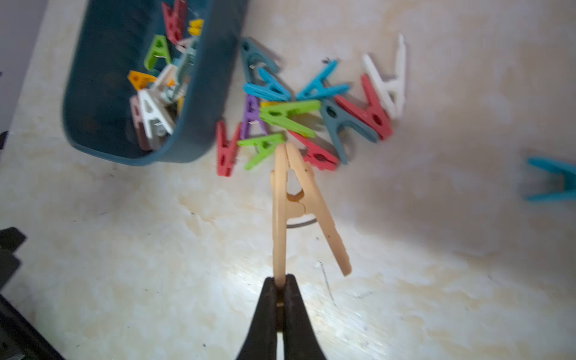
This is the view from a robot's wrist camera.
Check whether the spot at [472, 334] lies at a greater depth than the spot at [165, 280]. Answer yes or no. No
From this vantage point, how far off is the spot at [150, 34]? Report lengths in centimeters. 26.7 cm
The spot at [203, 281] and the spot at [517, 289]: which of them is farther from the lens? The spot at [203, 281]
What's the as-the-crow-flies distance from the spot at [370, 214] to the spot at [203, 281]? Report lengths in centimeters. 18.3 cm
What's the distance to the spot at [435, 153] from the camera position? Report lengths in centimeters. 16.7 cm
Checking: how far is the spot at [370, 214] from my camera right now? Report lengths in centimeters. 17.7 cm
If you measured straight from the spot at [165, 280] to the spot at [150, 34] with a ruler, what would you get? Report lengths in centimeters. 29.2 cm
